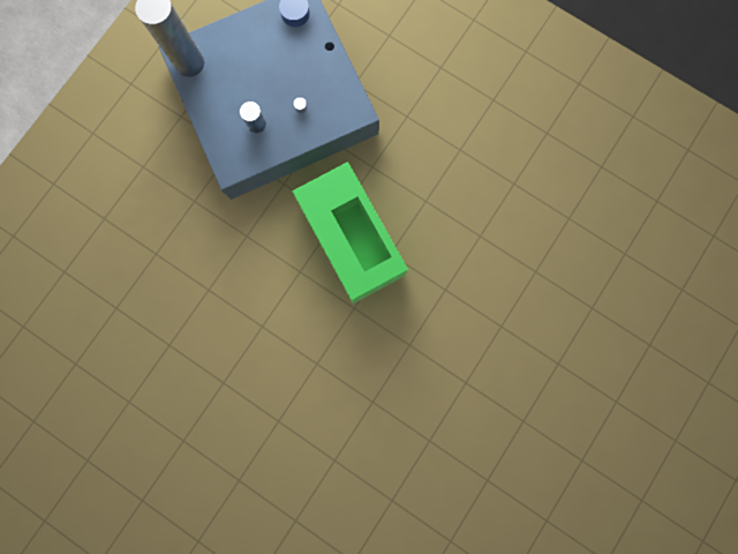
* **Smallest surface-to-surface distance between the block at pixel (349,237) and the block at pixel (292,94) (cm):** 2
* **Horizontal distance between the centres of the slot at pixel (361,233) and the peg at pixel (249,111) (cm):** 11
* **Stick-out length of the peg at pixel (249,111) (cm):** 2
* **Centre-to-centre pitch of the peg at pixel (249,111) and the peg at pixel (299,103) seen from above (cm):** 3
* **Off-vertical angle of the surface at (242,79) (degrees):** 90
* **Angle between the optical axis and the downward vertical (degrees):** 7
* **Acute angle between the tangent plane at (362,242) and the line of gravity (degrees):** 90
